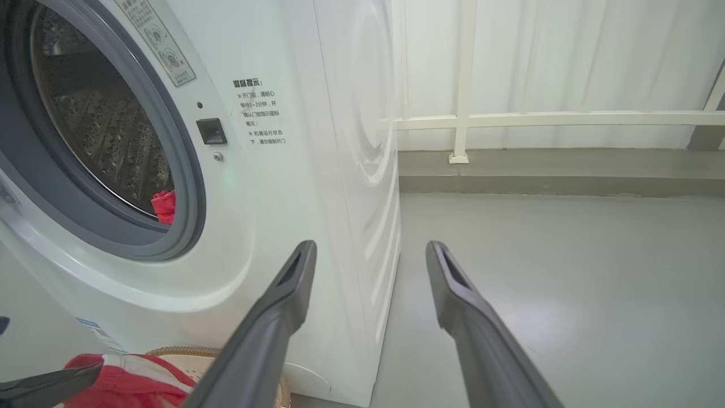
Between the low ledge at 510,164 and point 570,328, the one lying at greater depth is the low ledge at 510,164.
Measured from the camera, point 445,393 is 43.7 cm away.
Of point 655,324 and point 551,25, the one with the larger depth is point 551,25.
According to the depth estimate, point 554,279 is 60.5 cm from the camera.
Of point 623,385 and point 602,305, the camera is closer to point 623,385.
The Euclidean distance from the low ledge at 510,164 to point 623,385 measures 68.7 cm.
